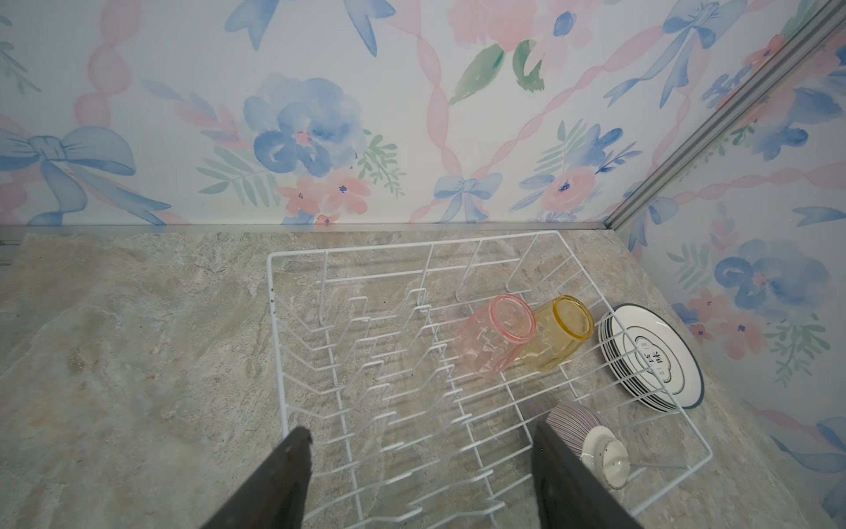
Estimate how far the dish rack seen at x=421, y=432 sits to the left or right of the gripper tips. I need it in millimeters. Answer in JSON. Use signs: + is left.
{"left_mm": -10}
How far ahead, along the approach direction, is the dish rack seen at x=421, y=432 from the gripper fingers? I need it in millimeters. Answer in JSON.
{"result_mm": 188}
